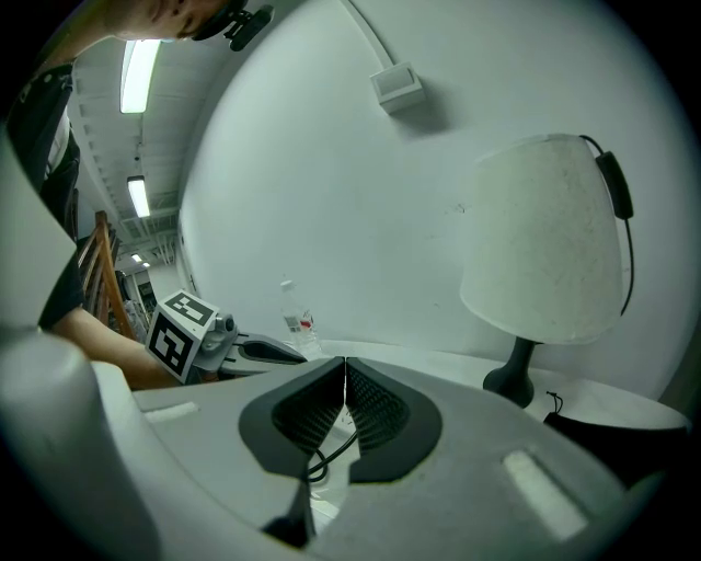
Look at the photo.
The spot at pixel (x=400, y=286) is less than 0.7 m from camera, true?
Yes
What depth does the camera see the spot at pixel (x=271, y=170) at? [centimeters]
In camera coordinates, the spot at pixel (x=271, y=170) has a depth of 47.6 cm.
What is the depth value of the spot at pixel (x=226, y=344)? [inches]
Measured from the camera, the spot at pixel (x=226, y=344) is 6.7 in away.
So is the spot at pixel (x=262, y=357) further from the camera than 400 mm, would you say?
No
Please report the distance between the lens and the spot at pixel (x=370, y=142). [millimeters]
From where the picture was taken, the spot at pixel (x=370, y=142) is about 296 mm away.
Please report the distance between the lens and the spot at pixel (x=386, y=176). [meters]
In this image, the depth of the spot at pixel (x=386, y=176) is roughly 0.306 m.
